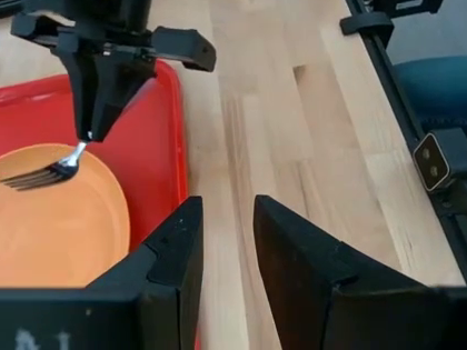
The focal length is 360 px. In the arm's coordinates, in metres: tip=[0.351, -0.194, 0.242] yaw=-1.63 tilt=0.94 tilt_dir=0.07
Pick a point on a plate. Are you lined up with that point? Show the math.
Plate: pixel (40, 238)
Spot straight below the gripper: (257, 330)
Offset right in the picture ≈ -0.230 m
Offset up in the picture ≈ 0.098 m
Picture right, in the arm's axes = (cos(yaw), sin(yaw)) = (cos(-1.63), sin(-1.63)) = (-0.059, -0.998)
Picture up, in the arm's axes = (-sin(yaw), cos(yaw)) = (0.998, -0.059)
Move = offset right * picture right + offset up * picture up = -0.230 * (-0.059, -0.998) + 0.098 * (0.998, -0.059) = (0.111, 0.224) m
Goal = tip + move = (0.351, -0.194) + (0.111, 0.224) = (0.462, 0.030) m
Distance to move = sqrt(0.111^2 + 0.224^2) = 0.250 m
Lined up (within 0.02 m)? 0.250 >= 0.02, so no
